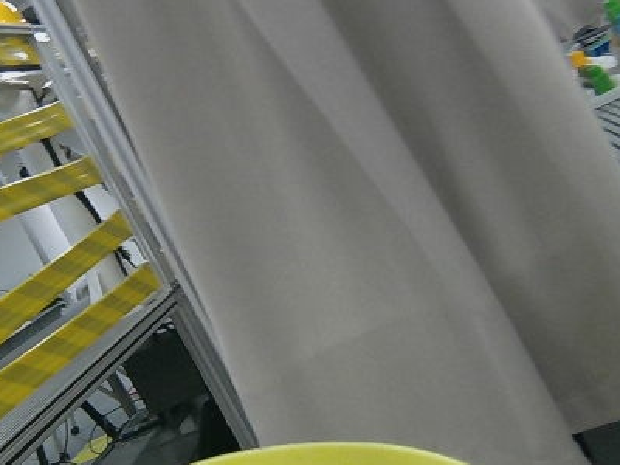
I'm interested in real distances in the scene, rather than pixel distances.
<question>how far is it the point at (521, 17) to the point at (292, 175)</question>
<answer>Roughly 0.322 metres.</answer>
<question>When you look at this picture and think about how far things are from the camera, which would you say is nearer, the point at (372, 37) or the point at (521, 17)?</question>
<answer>Should be the point at (521, 17).</answer>
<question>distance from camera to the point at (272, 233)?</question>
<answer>The depth is 0.927 metres.</answer>
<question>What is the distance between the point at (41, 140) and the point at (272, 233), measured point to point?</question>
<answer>Around 1.327 metres, point to point.</answer>
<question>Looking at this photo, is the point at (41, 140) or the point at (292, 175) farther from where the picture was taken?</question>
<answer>That would be the point at (41, 140).</answer>
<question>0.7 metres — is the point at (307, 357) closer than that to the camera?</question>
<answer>No.</answer>
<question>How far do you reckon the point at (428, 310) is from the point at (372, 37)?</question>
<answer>It's about 0.333 metres.</answer>
